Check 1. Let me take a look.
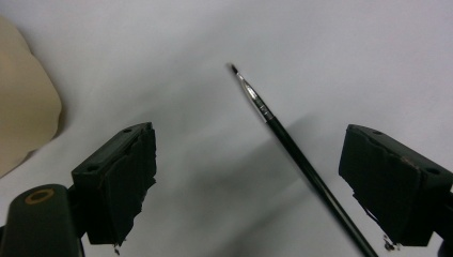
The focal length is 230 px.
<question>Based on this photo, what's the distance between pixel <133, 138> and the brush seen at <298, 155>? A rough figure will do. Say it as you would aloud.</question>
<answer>eighty-two millimetres</answer>
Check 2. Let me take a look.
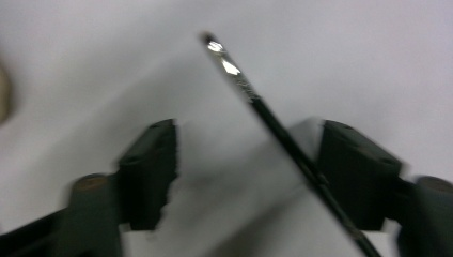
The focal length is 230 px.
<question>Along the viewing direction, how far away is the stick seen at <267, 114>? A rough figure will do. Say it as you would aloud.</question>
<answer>one hundred six millimetres</answer>
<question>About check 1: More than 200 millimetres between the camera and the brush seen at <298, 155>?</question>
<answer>no</answer>
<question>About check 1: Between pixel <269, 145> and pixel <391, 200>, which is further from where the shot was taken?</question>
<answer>pixel <269, 145></answer>
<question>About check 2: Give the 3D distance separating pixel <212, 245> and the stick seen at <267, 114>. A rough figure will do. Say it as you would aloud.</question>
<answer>sixty-six millimetres</answer>
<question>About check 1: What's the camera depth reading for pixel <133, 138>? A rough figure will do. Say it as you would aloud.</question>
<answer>eighty-three millimetres</answer>
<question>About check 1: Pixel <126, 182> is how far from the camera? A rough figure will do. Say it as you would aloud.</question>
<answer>seventy-three millimetres</answer>
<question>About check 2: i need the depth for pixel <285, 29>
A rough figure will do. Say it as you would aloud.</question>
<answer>one hundred five millimetres</answer>
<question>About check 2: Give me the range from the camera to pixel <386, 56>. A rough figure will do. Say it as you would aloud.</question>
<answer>one hundred four millimetres</answer>
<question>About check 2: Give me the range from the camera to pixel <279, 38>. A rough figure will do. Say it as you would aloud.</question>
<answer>one hundred five millimetres</answer>
